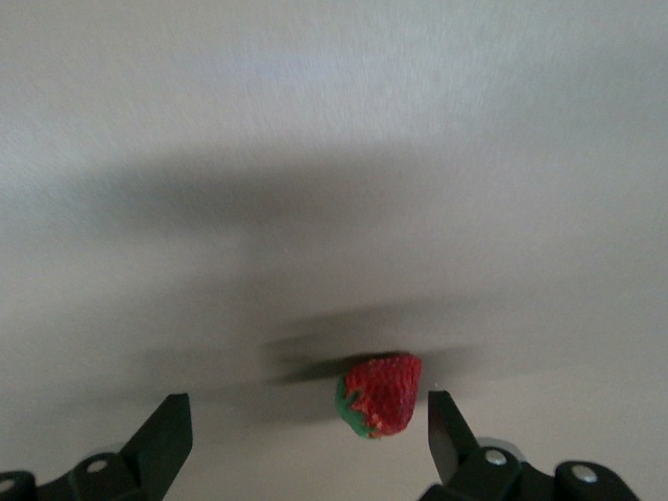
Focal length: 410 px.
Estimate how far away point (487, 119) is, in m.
0.15
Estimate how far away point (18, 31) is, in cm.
13.8
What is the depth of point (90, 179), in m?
0.15
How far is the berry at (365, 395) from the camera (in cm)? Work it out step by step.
Actual size ≈ 3.3 cm
Edges: (335, 395), (416, 395)
Size in the image = 416 - 335 = 81 px
Distance = focal length · actual size / size in the image = 410 · 3.3 / 81 = 16.7 cm
